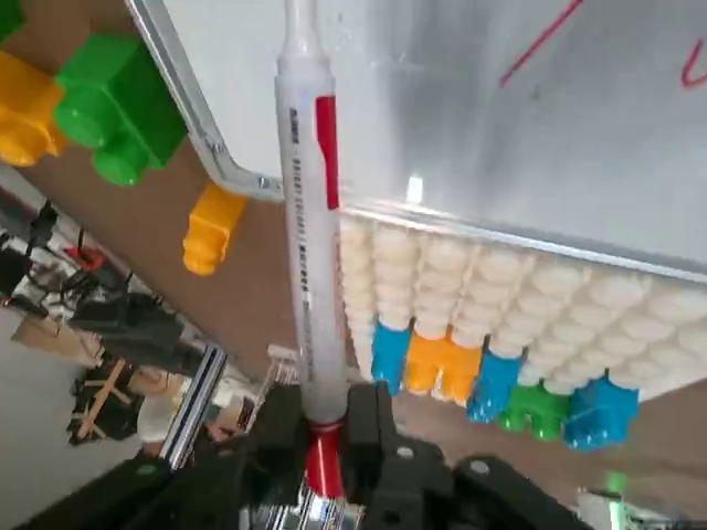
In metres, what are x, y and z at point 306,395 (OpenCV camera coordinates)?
(-0.014, 0.036, 0.122)

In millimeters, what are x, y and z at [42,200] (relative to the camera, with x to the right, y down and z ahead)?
(-363, -80, 488)

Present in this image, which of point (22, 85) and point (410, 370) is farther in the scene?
point (410, 370)

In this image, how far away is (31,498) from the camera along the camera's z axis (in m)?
3.06

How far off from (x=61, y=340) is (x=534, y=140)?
1.50 m

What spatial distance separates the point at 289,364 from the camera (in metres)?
0.79

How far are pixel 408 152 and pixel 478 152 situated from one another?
0.03 meters

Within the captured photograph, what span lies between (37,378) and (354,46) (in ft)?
12.61

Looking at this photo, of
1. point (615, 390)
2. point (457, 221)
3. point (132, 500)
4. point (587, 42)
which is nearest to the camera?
point (132, 500)

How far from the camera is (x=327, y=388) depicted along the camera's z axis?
119 millimetres

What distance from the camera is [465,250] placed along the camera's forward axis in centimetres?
24.2

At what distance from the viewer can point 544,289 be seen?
0.25 m

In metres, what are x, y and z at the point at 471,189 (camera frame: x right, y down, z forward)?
(0.056, -0.039, 0.210)

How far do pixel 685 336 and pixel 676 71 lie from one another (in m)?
0.18

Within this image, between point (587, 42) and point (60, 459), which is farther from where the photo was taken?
point (60, 459)

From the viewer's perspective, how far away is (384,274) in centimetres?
29.0

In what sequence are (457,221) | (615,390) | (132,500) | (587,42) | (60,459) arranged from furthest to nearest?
(60,459), (615,390), (457,221), (587,42), (132,500)

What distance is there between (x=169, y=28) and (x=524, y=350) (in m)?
0.33

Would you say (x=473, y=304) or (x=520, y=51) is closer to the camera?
(x=520, y=51)

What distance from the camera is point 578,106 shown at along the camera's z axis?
157 millimetres

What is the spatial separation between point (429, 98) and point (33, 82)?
9.88 inches

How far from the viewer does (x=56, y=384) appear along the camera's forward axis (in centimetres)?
318.8

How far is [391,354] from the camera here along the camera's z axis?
1.230 feet
